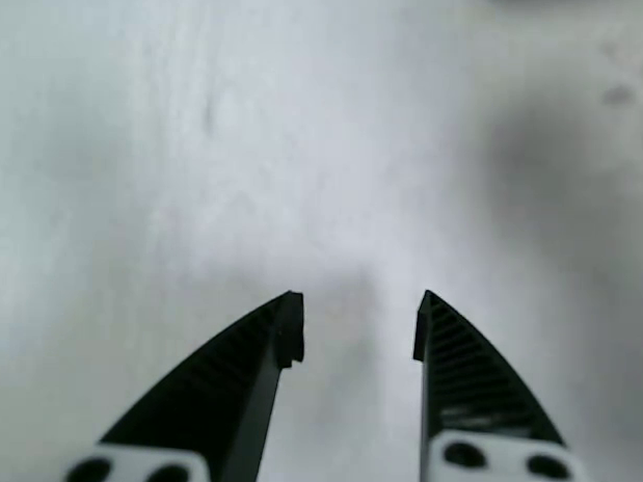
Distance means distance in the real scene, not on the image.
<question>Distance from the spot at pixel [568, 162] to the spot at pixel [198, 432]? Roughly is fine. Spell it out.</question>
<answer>thirteen centimetres</answer>
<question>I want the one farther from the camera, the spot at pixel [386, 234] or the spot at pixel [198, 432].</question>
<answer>the spot at pixel [386, 234]</answer>
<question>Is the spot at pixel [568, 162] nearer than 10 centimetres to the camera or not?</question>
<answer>no</answer>
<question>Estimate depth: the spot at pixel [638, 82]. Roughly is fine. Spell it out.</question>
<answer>fifteen centimetres</answer>
